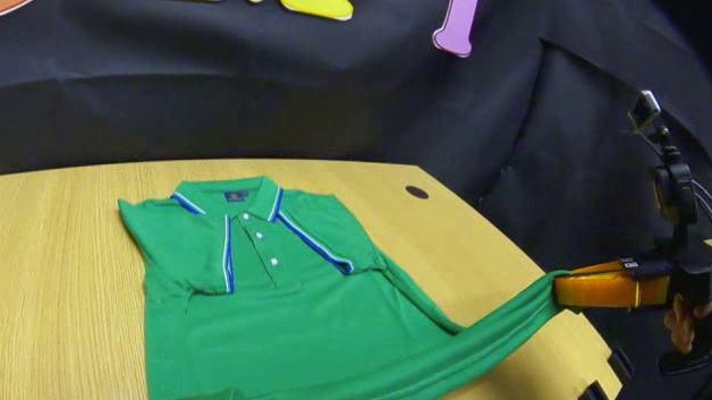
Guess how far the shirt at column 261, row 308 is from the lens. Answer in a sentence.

In this image, the depth of the shirt at column 261, row 308 is roughly 0.324m.

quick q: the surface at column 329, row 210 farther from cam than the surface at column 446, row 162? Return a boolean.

false

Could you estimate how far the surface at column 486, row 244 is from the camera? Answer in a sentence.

Looking through the camera, the surface at column 486, row 244 is about 0.663m away.

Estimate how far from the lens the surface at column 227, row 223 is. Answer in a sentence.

From where the picture was taken, the surface at column 227, row 223 is about 0.434m away.

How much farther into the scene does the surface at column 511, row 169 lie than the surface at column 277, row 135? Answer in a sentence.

The additional distance from the camera to the surface at column 511, row 169, beyond the surface at column 277, row 135, is 0.358m.

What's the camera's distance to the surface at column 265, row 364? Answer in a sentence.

The surface at column 265, row 364 appears at a camera distance of 0.265m.

